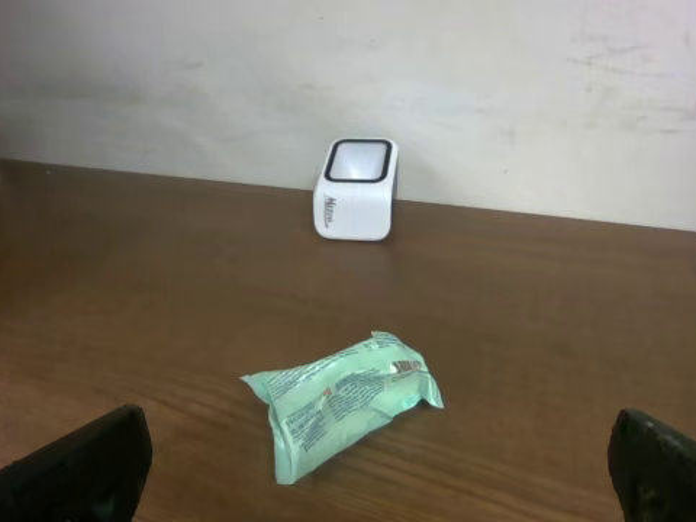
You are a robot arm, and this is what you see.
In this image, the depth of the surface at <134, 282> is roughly 50.2 centimeters.
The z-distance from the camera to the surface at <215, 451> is 30.5 centimeters.
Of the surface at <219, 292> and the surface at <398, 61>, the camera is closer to the surface at <219, 292>.
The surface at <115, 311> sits 45.7 centimeters from the camera.
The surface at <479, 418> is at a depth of 31.2 centimeters.
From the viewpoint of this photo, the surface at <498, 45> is 51.5 centimeters away.
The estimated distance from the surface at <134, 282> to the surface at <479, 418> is 37.3 centimeters.
